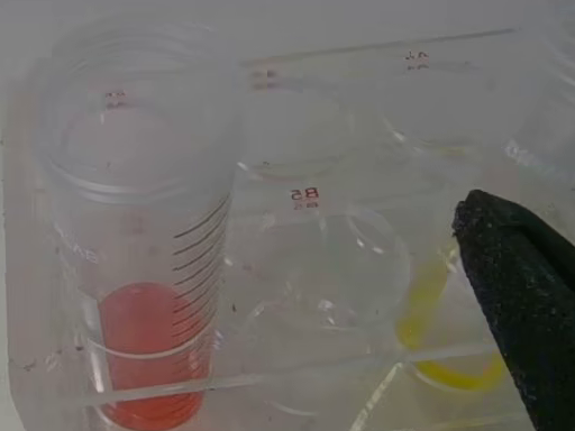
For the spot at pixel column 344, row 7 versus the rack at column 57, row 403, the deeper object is the spot at pixel column 344, row 7.
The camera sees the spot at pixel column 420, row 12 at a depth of thirty-two centimetres.
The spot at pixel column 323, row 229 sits twenty-five centimetres from the camera.
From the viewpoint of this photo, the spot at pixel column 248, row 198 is twenty-five centimetres away.
